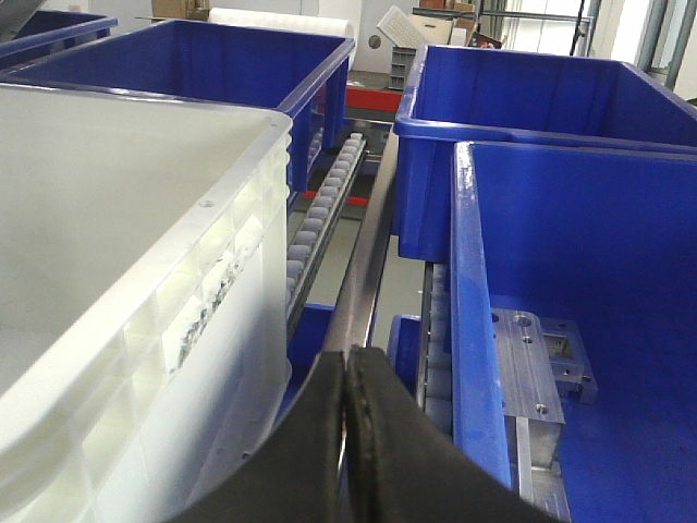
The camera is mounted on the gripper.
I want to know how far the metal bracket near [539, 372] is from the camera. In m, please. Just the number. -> 0.420
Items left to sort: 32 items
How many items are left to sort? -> 32 items
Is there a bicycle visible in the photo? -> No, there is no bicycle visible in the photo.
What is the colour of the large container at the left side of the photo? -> White
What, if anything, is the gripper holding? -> The gripper does not appear to be holding anything.
